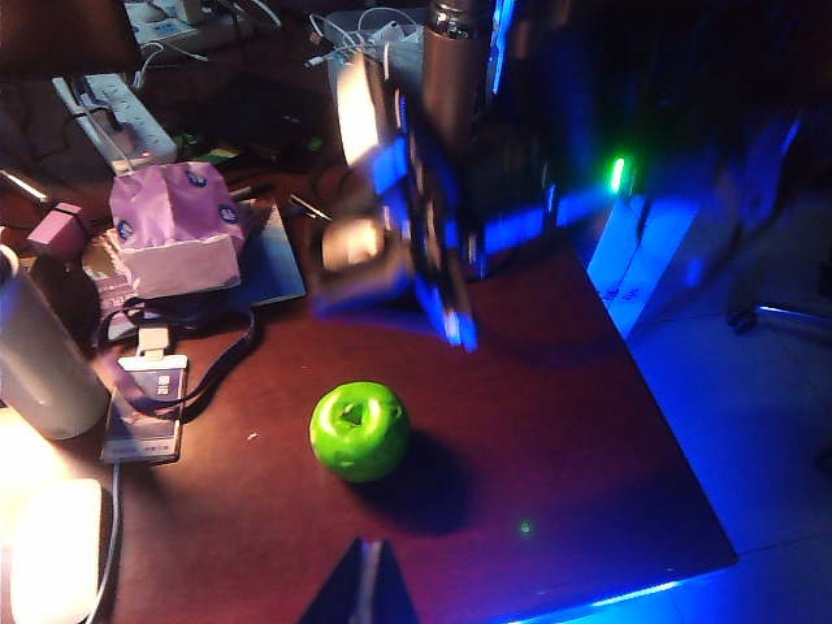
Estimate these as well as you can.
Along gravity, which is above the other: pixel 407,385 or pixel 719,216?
pixel 719,216

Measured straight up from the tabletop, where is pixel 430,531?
0 centimeters

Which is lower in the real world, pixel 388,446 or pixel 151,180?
pixel 388,446

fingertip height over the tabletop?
39 centimeters

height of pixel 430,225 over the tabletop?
26 centimeters

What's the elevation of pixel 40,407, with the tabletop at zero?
5 centimeters

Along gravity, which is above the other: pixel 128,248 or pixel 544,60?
pixel 544,60

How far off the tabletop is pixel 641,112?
32 centimeters

